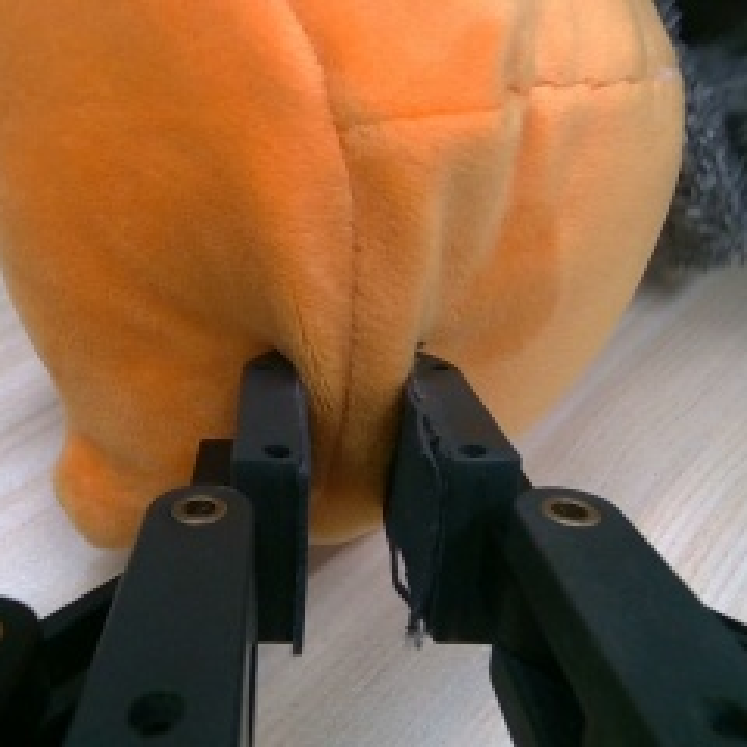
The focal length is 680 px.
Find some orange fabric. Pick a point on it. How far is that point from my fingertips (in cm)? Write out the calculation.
Where the fingertips would meet: at (348, 412), depth: about 11.2 cm
Orange fabric: at (328, 178), depth: about 7.8 cm
Ahead = object depth - fingertip depth = 7.8 - 11.2 = -3.4 cm
Right of the fingertips: about -0.5 cm
Down from the fingertips: about -2.9 cm
Straight-line distance = sqrt(ahead^2 + right^2 + down^2) = sqrt((-3.4)^2 + (-0.5)^2 + (-2.9)^2) = 4.5 cm
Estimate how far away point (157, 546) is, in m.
0.065
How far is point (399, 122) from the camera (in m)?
0.079
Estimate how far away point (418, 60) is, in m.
0.093
